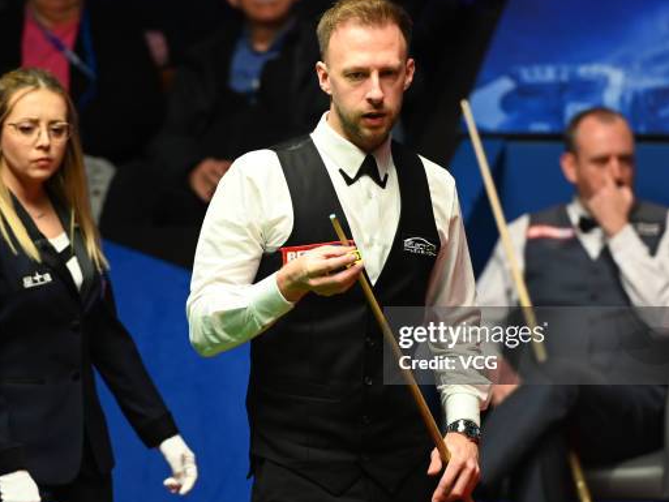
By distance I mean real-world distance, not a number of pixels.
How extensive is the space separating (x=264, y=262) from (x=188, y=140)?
4.89 m

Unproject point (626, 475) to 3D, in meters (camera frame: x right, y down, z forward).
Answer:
(0.76, 0.58, 8.94)

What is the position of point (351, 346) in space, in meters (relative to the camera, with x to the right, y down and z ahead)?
(0.03, 0.16, 5.88)

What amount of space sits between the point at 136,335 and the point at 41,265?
2467 mm

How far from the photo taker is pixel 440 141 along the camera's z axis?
11.1m

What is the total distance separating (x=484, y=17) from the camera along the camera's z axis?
12260 millimetres

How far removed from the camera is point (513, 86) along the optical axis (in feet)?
38.6

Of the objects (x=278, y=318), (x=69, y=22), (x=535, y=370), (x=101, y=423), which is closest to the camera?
(x=278, y=318)

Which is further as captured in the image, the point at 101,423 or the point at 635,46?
the point at 635,46

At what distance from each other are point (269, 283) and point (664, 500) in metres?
3.54

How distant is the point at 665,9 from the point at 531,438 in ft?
12.5

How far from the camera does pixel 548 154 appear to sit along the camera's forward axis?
1108cm

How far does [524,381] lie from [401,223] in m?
3.01

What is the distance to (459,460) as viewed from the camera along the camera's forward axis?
5.71m

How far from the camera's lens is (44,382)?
23.6 ft

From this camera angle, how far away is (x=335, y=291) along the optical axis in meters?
5.42

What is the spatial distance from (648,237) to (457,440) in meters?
4.19

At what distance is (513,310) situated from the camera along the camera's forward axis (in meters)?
9.89

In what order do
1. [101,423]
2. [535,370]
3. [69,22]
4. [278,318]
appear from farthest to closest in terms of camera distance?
[69,22] > [535,370] > [101,423] > [278,318]

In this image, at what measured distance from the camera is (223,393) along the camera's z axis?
9.48 meters

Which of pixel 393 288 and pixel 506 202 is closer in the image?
pixel 393 288

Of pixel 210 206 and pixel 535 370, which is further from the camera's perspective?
pixel 535 370

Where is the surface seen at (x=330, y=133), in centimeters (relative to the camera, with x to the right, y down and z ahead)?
(-1, -21, 604)
